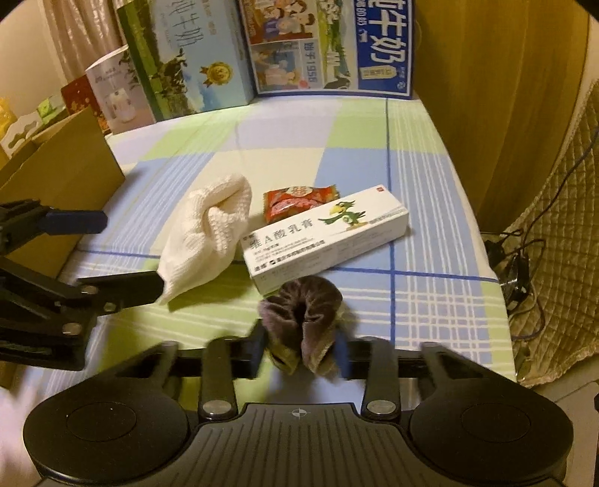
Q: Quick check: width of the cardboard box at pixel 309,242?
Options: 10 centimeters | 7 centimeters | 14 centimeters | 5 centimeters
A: 5 centimeters
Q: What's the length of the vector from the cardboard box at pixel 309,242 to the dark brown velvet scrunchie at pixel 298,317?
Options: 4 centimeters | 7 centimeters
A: 7 centimeters
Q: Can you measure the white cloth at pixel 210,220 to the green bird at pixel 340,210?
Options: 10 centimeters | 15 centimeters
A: 10 centimeters
